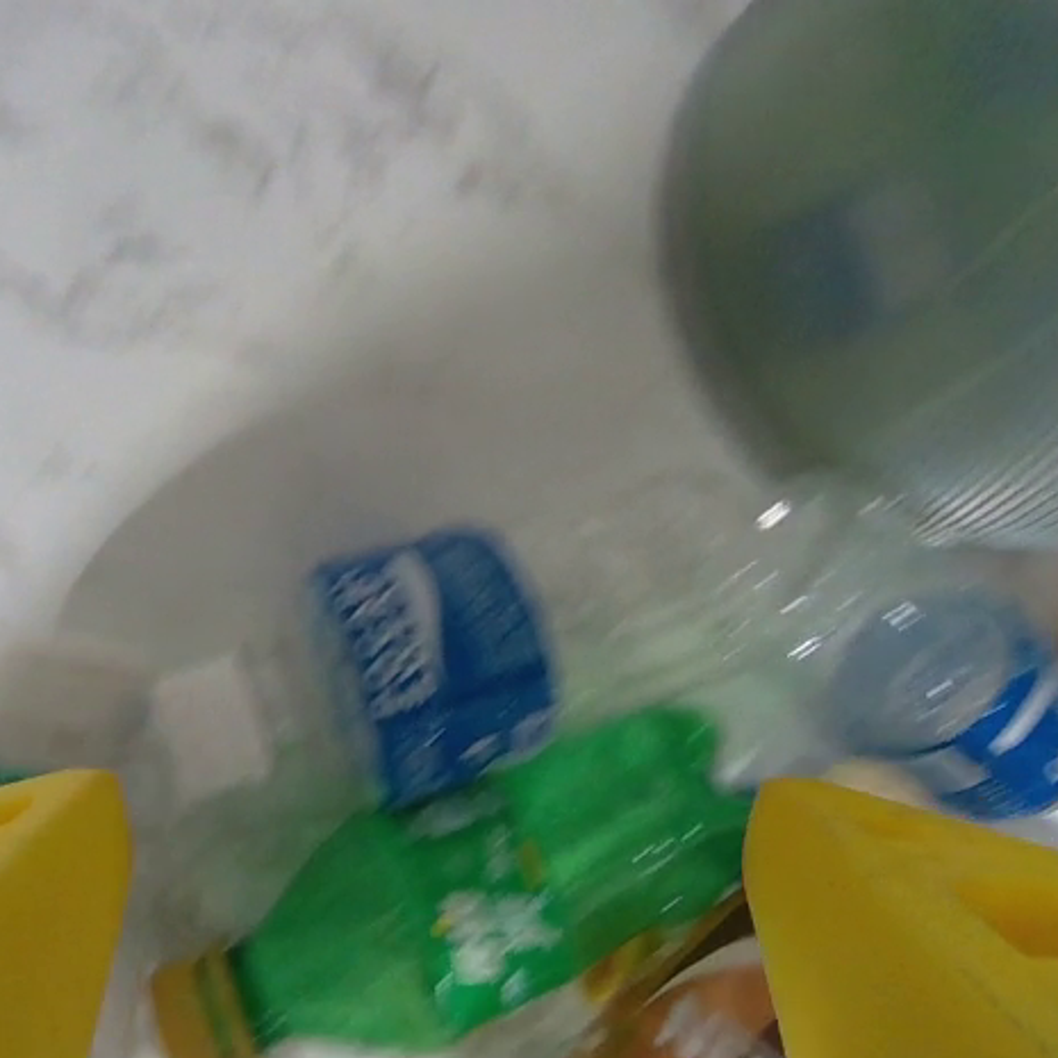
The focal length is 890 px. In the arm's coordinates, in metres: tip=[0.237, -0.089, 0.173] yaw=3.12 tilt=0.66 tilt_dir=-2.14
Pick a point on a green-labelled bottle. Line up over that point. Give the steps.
Green-labelled bottle: at (501, 913)
Where the gripper would land: (249, 684)
Offset right in the image ≈ 0.056 m
Offset up in the image ≈ -0.053 m
Image right, in the arm's axes = (cos(yaw), sin(yaw)) = (cos(3.12), sin(3.12)) = (-1.000, 0.022)
Image up, in the arm's axes = (-sin(yaw), cos(yaw)) = (-0.022, -1.000)
Move = offset right * image right + offset up * image up = 0.056 * (-1.000, 0.022) + (-0.053) * (-0.022, -1.000) = (-0.055, 0.054) m
New position = tip + move = (0.237, -0.089) + (-0.055, 0.054) = (0.182, -0.035) m
Length of the move = sqrt((-0.055)^2 + 0.054^2) = 0.077 m
Lined up before the move (within 0.02 m)? 0.077 >= 0.02, so no
